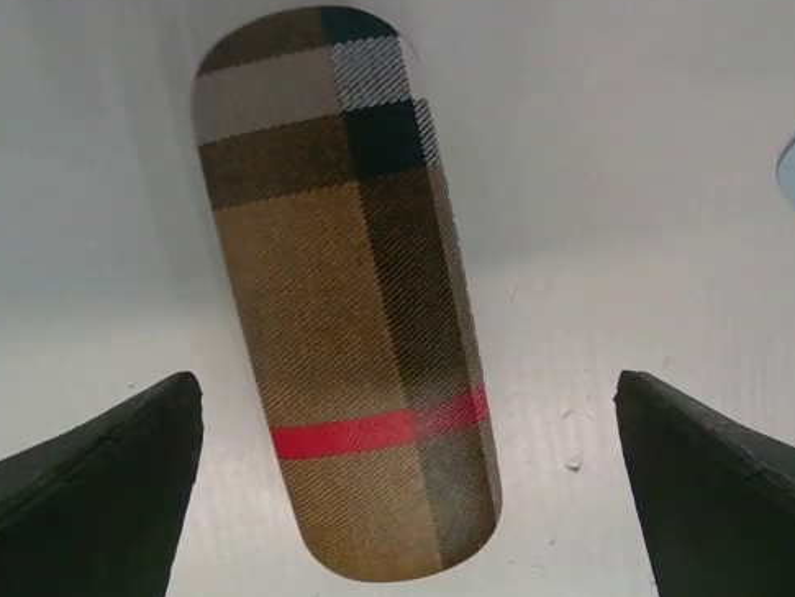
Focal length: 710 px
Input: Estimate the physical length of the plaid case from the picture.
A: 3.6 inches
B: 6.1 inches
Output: B: 6.1 inches
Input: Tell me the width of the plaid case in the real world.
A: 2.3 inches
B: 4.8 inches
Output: A: 2.3 inches
